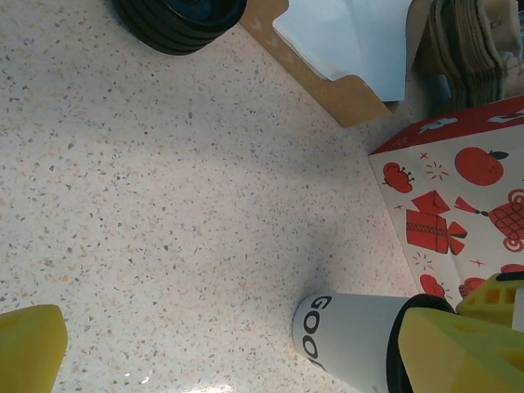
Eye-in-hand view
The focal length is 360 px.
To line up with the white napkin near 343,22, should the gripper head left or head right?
right
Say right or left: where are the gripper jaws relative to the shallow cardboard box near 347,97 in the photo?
left
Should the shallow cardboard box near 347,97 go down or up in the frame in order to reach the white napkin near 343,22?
up
